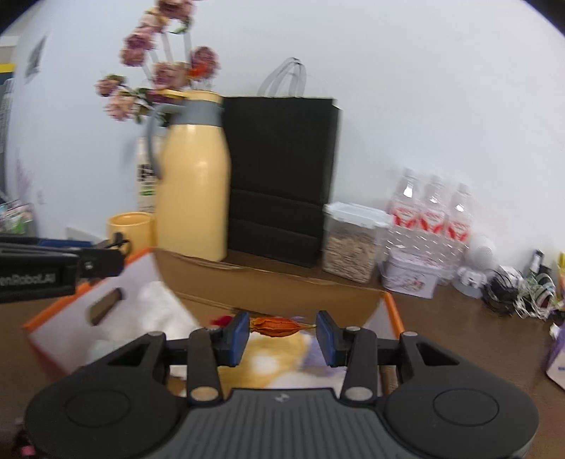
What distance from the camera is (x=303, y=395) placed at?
56 millimetres

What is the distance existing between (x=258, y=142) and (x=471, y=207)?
1.538 feet

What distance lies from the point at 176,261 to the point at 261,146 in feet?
0.933

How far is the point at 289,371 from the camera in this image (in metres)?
0.173

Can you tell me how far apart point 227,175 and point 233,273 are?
20.6 centimetres

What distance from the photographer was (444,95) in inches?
16.27

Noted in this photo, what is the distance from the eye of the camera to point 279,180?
49.1 cm

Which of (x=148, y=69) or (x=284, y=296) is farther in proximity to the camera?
(x=148, y=69)

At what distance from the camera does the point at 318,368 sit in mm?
175

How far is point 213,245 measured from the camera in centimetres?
46.6

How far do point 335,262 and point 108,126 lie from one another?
0.909m

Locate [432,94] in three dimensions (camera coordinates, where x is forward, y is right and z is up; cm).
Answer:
(42.3, 32.4, 34.9)

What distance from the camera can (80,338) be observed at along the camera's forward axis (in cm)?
20.4

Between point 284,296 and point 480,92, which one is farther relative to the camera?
point 480,92

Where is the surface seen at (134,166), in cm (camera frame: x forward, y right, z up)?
(72.8, -48.7, 28.9)

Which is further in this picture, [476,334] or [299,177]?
[299,177]

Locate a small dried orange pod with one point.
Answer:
[279, 327]

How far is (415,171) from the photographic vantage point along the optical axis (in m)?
0.476
